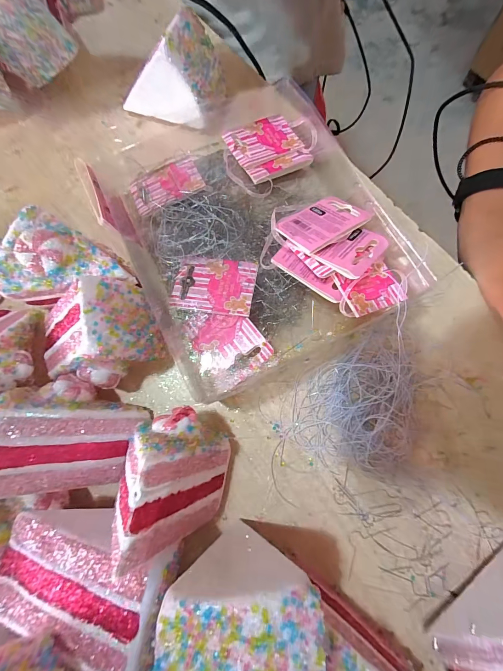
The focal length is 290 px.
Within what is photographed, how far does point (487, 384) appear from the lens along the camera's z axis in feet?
0.689

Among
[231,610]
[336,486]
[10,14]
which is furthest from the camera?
[10,14]

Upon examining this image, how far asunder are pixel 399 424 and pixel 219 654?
15.9cm

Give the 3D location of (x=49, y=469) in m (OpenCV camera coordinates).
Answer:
(-0.116, 0.076, 0.180)

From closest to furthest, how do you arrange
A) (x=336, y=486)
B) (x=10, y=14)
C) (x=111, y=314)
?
1. (x=111, y=314)
2. (x=336, y=486)
3. (x=10, y=14)

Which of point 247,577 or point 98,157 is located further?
point 98,157

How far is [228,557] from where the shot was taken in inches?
6.13

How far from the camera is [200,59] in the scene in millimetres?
224

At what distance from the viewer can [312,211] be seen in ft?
0.716

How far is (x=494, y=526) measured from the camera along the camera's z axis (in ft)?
0.636

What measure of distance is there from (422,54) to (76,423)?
1.600 metres

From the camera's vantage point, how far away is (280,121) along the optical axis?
0.807 feet

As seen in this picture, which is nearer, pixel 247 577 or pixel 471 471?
pixel 247 577

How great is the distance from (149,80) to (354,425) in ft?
1.033

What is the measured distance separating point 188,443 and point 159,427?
2.2 cm

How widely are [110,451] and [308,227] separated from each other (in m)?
0.205

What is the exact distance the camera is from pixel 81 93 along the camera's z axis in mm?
285

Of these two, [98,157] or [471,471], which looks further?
[98,157]

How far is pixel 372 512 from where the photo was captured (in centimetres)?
20.1

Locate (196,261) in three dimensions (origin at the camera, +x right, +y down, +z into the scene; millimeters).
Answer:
(-41, -59, 223)

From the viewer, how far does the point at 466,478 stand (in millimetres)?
201

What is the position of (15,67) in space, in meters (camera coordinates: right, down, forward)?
(-0.211, -0.242, 0.260)

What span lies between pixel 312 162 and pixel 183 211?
117 mm
